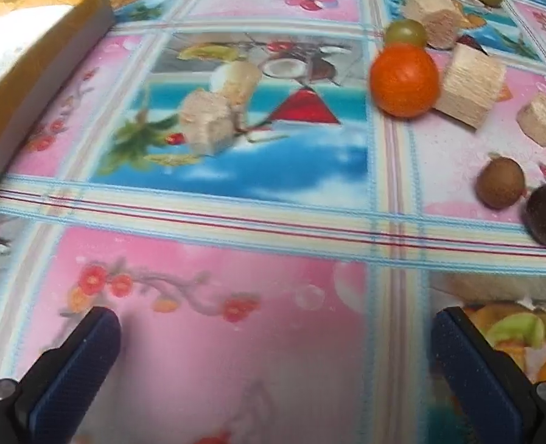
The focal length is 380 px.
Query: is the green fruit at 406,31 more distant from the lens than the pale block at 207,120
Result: Yes
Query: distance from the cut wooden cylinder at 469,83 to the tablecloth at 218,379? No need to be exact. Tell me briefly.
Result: About 16 cm, straight-line.
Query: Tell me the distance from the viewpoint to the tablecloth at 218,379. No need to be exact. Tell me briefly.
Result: That's 11 cm.
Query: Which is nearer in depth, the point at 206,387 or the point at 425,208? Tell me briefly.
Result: The point at 206,387 sits closer.
